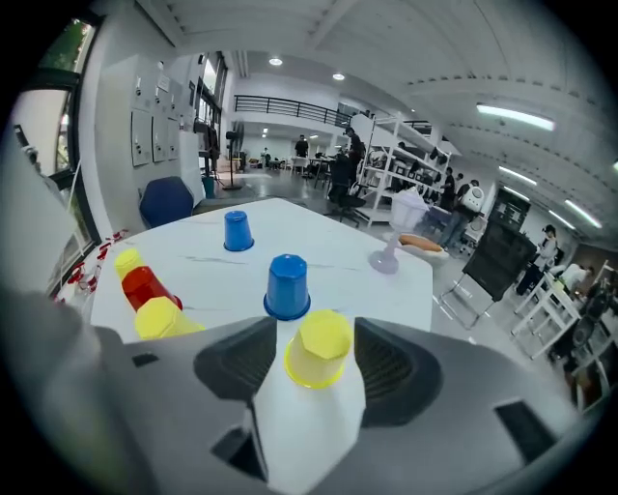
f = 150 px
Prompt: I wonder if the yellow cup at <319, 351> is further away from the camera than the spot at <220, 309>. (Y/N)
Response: N

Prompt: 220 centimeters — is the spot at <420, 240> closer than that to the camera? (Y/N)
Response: Y

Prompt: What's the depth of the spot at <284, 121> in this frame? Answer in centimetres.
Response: In this image, the depth of the spot at <284, 121> is roughly 440 centimeters.

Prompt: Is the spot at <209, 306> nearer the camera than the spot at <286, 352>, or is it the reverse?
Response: Comparing how far the spot at <209, 306> and the spot at <286, 352> are from the camera, the nearer is the spot at <286, 352>.

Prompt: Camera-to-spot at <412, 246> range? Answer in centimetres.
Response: The spot at <412, 246> has a depth from the camera of 142 centimeters.

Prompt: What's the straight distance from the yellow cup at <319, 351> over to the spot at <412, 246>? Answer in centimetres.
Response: Straight-line distance, the yellow cup at <319, 351> to the spot at <412, 246>: 170 centimeters.

